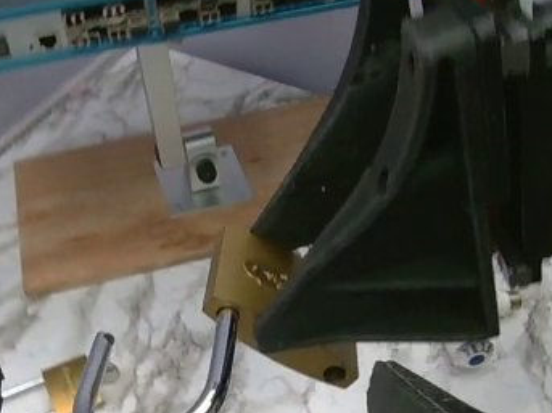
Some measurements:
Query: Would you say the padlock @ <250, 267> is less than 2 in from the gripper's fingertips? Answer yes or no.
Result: no
